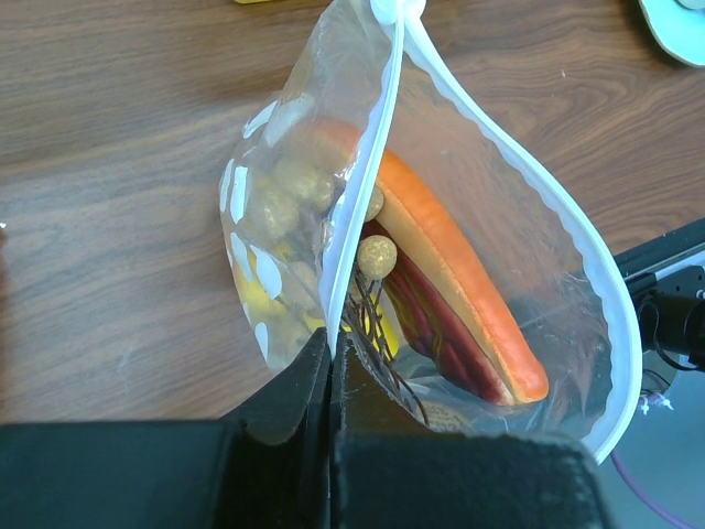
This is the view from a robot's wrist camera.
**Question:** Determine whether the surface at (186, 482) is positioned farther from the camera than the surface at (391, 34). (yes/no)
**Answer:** no

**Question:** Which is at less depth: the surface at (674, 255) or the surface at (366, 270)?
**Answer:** surface at (366, 270)

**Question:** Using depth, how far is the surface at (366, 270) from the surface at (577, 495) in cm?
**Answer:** 20.1

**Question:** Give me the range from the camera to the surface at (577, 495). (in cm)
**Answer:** 3.2

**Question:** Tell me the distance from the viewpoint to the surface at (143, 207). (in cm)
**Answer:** 32.0

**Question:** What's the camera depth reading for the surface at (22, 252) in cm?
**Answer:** 29.7

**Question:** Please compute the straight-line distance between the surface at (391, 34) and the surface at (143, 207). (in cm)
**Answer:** 26.6

